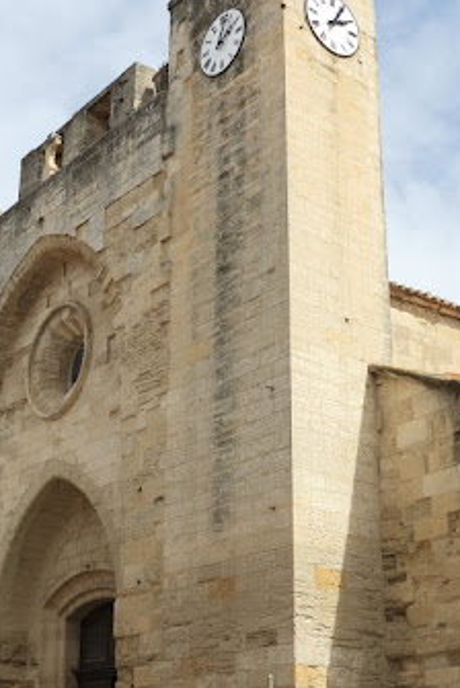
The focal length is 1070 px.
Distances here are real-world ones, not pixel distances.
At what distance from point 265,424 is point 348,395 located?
3.22 feet

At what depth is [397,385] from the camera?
451 inches

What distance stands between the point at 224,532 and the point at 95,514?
175 inches

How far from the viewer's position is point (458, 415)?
10.6m

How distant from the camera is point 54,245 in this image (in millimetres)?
16442

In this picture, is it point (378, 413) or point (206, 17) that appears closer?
point (378, 413)

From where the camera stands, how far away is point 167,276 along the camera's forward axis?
44.1ft

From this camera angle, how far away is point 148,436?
12946 millimetres

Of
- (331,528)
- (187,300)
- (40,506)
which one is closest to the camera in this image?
(331,528)

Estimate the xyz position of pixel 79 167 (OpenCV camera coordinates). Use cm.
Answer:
(-225, -262, 1612)

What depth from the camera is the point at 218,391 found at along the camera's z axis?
11866 mm

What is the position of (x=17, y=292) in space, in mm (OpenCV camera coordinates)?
(-3434, -822, 17344)

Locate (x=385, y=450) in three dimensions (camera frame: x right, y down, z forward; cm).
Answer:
(166, 114, 1136)

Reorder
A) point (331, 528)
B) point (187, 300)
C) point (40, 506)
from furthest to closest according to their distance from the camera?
point (40, 506) > point (187, 300) > point (331, 528)

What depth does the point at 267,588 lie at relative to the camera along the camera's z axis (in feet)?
34.4

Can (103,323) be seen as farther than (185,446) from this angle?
Yes

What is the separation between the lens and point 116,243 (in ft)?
48.6

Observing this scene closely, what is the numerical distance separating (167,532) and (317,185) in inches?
168

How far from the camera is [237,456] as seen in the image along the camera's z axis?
1134 centimetres

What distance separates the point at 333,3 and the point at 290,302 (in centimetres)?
429

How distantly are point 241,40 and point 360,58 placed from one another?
148 centimetres

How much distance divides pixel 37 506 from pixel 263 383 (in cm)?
589

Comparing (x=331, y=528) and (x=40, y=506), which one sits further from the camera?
(x=40, y=506)
